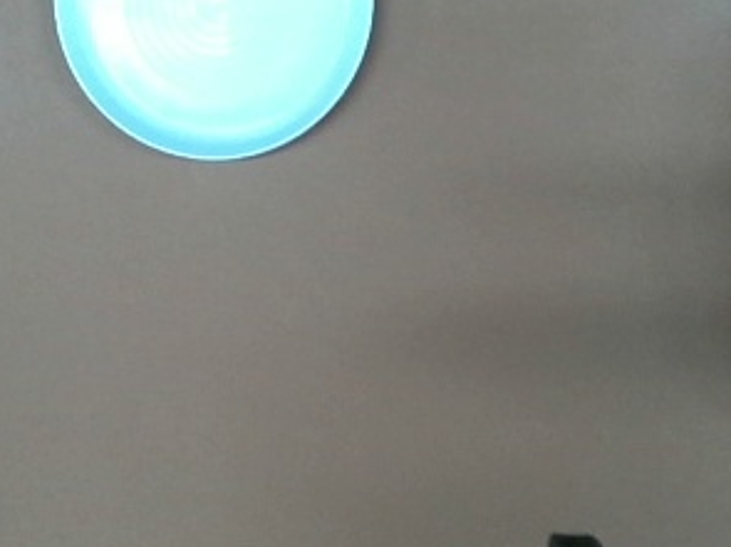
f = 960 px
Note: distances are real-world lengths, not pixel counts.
Going straight from pixel column 511, row 392 to pixel column 246, row 261 covers 185 mm.
The distance from pixel column 486, row 466 to pixel column 600, row 426 is 76 mm.
The distance from the camera to pixel column 429, row 491 is 623 mm.
The Euclidean distance from pixel column 704, row 152 to pixel column 429, row 491 measures 272 mm.
From the lens, pixel column 6, row 288 is about 591 mm away.
